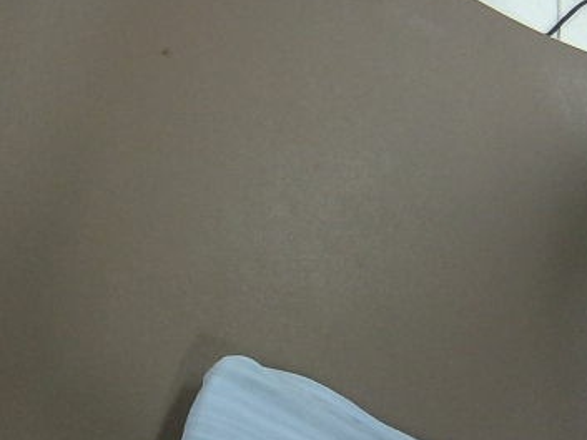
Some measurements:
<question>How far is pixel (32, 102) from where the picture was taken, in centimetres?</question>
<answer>Depth: 24.3 cm.</answer>
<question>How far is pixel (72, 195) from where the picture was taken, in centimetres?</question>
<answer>It's roughly 23.7 cm from the lens.</answer>
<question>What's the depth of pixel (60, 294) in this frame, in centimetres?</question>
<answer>Pixel (60, 294) sits about 22.3 cm away.</answer>
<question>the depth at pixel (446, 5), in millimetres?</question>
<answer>370 mm.</answer>
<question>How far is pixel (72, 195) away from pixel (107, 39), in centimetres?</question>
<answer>Best guess: 6.4 cm.</answer>
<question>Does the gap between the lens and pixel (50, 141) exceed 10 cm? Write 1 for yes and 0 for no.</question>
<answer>1</answer>
